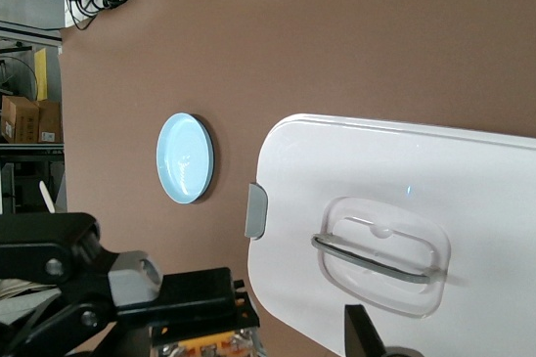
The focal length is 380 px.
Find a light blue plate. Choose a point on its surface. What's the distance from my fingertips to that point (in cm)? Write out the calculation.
Where the fingertips would meet: at (245, 315), depth: about 16.4 cm
Light blue plate: at (184, 142), depth: about 77.1 cm
Forward = object depth - fingertip depth = 77.1 - 16.4 = 60.7 cm
Right of the fingertips: about -16.4 cm
Down from the fingertips: about -13.2 cm
Total distance = sqrt(forward^2 + right^2 + down^2) = sqrt(60.7^2 + (-16.4)^2 + (-13.2)^2) = 64.2 cm
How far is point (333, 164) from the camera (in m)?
0.373
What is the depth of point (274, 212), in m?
0.424
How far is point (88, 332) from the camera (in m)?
0.172
